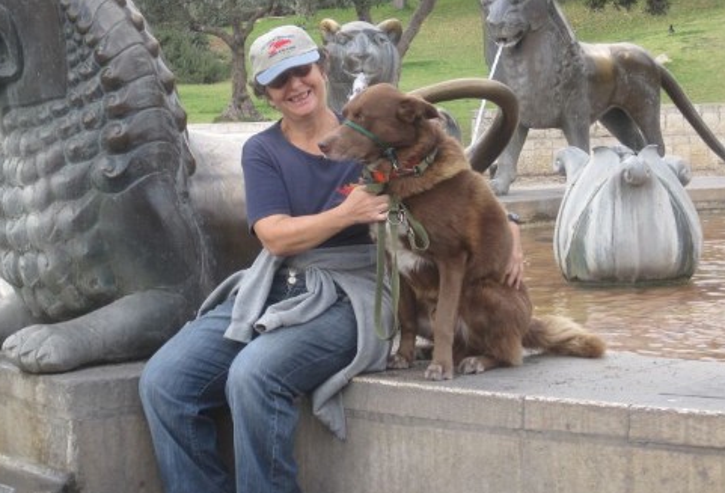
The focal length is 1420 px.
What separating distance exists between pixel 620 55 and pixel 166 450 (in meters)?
6.94

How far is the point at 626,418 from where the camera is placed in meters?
3.80

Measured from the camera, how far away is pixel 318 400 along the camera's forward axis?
4353 millimetres

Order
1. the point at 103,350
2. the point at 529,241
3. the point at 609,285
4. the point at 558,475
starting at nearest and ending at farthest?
the point at 558,475 < the point at 103,350 < the point at 609,285 < the point at 529,241

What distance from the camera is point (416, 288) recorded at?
441 centimetres

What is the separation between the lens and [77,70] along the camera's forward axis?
4.95 metres

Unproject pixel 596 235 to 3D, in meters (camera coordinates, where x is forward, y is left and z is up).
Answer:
(7.26, -1.19, 0.05)

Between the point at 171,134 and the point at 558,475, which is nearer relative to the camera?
the point at 558,475

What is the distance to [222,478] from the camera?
14.7ft

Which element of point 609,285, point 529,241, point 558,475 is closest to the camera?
point 558,475

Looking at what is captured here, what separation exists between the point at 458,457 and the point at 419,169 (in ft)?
2.78

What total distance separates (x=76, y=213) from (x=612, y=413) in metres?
2.03

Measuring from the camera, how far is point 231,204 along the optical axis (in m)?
5.29

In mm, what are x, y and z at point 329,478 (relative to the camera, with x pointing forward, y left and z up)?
(4499, 105, -731)

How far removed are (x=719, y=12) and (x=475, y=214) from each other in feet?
132

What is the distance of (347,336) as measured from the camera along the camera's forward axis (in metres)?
4.40

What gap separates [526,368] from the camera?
4.40 m

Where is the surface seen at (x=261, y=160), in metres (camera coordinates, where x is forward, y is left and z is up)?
(4.54, 0.32, 0.27)

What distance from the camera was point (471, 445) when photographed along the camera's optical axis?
4108 mm

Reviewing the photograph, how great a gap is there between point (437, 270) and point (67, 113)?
1.50m

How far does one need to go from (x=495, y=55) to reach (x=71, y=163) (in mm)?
6161

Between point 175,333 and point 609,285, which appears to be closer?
point 175,333
